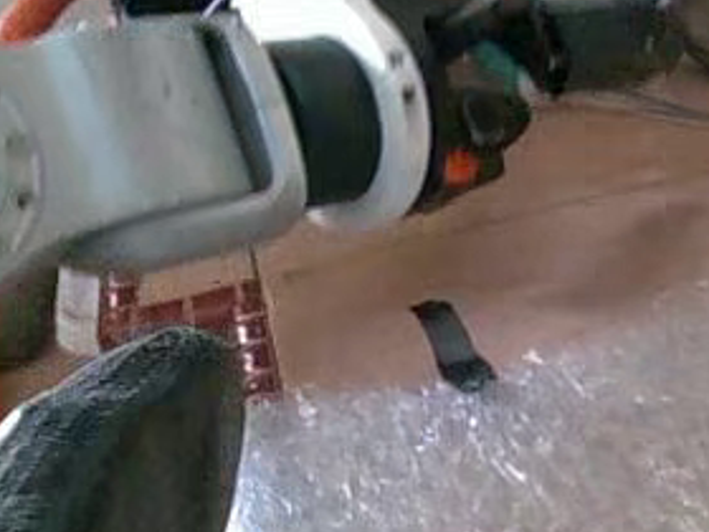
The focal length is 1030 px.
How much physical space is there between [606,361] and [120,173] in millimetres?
135

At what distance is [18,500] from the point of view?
0.069 metres

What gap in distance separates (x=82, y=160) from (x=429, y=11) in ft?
0.360

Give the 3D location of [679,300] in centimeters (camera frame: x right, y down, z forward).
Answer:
(10.3, 1.1, 31.1)

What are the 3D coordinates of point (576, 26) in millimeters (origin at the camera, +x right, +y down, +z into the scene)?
(65, -70, 296)

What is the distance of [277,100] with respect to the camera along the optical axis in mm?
259

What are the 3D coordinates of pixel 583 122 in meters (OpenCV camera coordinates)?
(0.106, -0.066, 0.467)

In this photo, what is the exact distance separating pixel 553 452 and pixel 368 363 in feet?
0.298

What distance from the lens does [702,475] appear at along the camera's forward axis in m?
0.221

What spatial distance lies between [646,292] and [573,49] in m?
0.082

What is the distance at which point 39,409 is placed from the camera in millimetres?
80

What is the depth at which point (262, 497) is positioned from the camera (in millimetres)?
255

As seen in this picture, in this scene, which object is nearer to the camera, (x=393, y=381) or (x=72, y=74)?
(x=72, y=74)

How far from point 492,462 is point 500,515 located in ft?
0.064

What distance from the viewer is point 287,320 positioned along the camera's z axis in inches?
14.04

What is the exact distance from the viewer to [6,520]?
0.220ft

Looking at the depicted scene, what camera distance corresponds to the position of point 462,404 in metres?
0.269

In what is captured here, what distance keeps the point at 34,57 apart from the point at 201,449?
0.168 meters

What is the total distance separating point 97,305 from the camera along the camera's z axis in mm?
404

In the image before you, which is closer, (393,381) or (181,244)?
(181,244)
